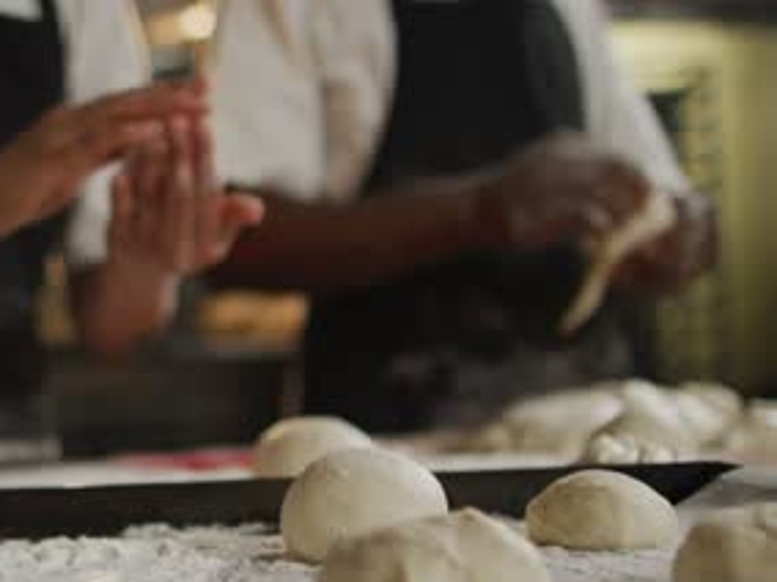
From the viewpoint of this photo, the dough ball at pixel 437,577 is 78.0 centimeters away.
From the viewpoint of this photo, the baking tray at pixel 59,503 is 96.5 centimeters away.
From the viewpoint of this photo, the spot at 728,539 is 80.7 centimeters away.
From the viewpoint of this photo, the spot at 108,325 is 143.7 centimeters away.
